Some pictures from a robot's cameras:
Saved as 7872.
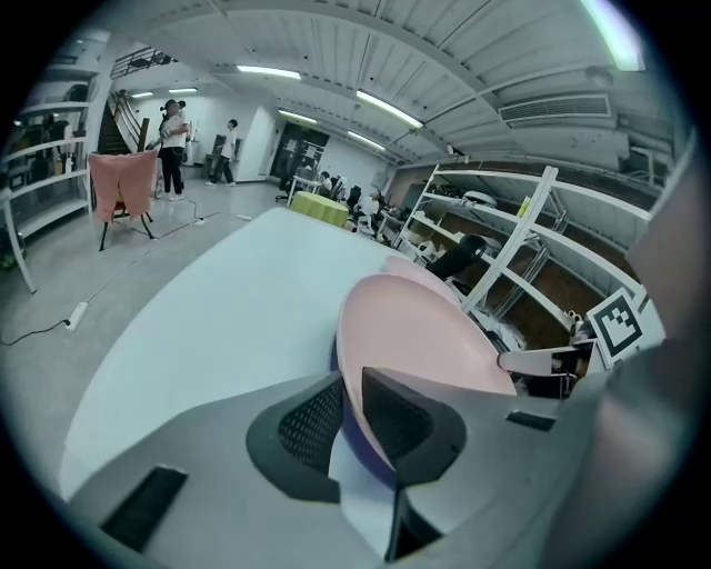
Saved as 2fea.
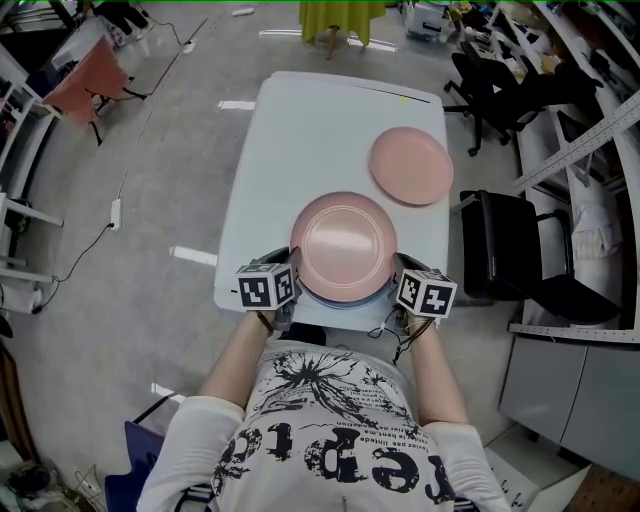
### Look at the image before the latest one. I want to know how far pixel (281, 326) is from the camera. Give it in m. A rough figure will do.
0.2m

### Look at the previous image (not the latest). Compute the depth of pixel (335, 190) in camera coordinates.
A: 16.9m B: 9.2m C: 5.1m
C

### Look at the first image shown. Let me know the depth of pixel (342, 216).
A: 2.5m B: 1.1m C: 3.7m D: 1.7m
D

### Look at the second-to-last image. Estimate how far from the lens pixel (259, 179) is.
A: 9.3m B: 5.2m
B

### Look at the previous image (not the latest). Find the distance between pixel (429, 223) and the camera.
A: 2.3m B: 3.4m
A

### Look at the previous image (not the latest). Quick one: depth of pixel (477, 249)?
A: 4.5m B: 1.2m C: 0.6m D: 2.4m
B

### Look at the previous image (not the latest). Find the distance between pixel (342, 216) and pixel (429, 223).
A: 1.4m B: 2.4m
A

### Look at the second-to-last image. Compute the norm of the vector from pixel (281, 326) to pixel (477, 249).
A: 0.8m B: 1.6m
B

